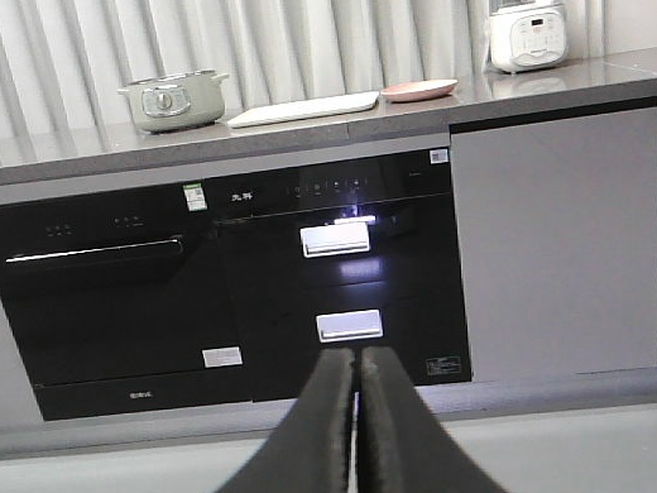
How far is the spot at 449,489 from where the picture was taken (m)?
approximately 0.072 m
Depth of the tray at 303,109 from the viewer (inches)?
approximately 66.5 in
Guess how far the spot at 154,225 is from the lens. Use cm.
approximately 155.5 cm
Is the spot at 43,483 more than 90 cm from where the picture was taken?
yes
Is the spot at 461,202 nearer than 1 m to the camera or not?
no
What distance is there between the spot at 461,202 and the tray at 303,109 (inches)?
approximately 20.5 in
